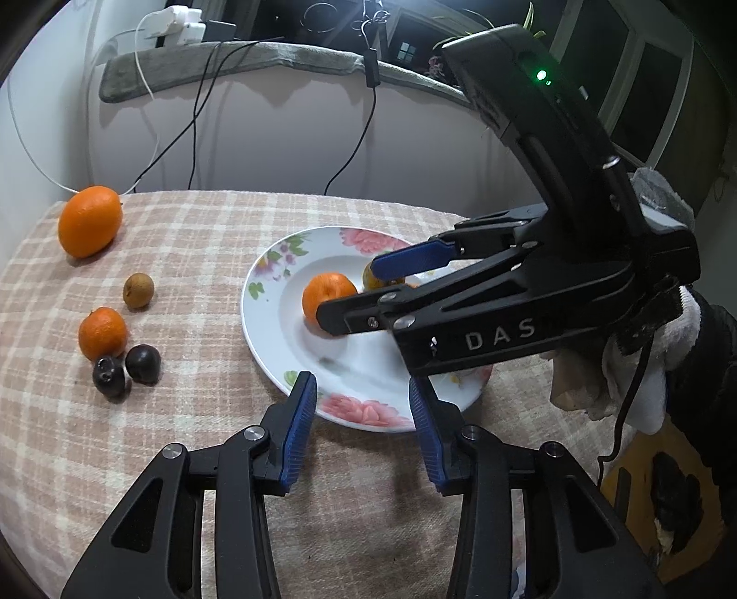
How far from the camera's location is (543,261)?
7.3 centimetres

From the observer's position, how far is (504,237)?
13.4 centimetres

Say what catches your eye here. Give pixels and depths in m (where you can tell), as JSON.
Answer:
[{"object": "wooden stool", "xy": [639, 495]}, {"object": "longan", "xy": [137, 290], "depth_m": 0.157}, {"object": "white floral plate", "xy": [272, 303], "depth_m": 0.179}, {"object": "bright mandarin", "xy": [328, 295]}, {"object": "grey cloth", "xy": [240, 60]}]

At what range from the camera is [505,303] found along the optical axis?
2.76 inches

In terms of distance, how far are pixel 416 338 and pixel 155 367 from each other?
6.08 inches

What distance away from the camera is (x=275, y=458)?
0.070m

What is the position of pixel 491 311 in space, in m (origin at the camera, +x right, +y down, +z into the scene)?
(0.035, 0.001, 0.071)

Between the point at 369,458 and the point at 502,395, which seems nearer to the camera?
the point at 369,458

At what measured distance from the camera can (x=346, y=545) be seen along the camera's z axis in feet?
0.358

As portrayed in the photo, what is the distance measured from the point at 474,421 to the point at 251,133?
48.5cm

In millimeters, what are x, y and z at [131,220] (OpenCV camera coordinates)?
(-252, -94, 221)

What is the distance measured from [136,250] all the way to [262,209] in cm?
14.5

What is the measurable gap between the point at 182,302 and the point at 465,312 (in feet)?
0.647

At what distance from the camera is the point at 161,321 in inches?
6.60

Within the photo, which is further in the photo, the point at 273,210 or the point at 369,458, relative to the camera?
the point at 273,210

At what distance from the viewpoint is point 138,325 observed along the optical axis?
158 millimetres

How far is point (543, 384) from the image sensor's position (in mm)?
223

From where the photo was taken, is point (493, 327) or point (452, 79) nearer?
point (493, 327)
